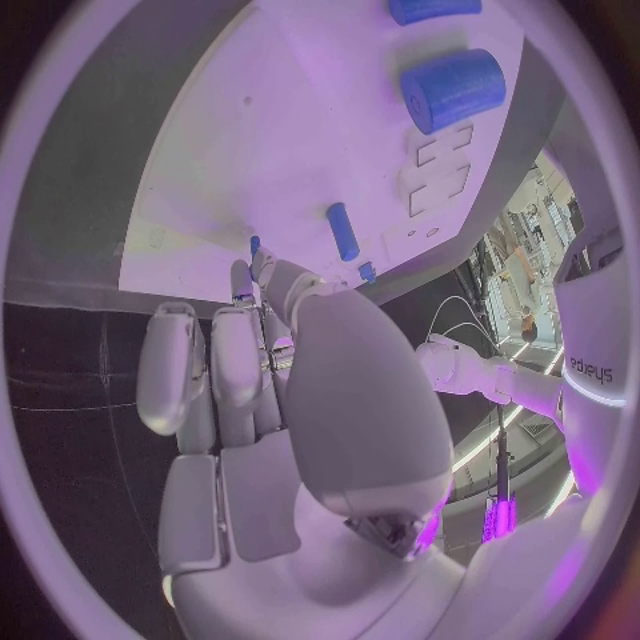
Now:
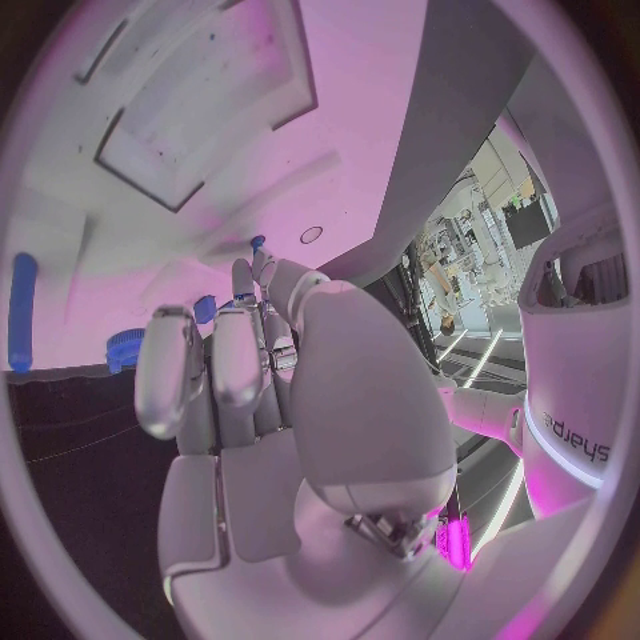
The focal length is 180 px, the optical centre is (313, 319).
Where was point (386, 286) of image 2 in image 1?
[457, 277]
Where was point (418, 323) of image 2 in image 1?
[485, 314]
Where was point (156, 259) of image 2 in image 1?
[367, 234]
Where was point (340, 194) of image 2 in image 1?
[449, 212]
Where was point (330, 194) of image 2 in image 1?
[445, 212]
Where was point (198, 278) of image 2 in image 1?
[373, 249]
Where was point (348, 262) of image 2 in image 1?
[438, 252]
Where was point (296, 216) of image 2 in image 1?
[428, 223]
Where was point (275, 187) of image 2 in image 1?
[428, 210]
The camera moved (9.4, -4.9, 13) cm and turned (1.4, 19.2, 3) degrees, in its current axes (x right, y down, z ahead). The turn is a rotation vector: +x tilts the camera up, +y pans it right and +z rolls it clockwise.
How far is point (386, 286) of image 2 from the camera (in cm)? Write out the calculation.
In image 1: (457, 277)
Lens distortion: too large to triangulate
Depth ≈ 68.7 cm
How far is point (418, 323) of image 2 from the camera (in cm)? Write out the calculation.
In image 1: (485, 314)
Lens distortion: too large to triangulate
Depth ≈ 65.5 cm
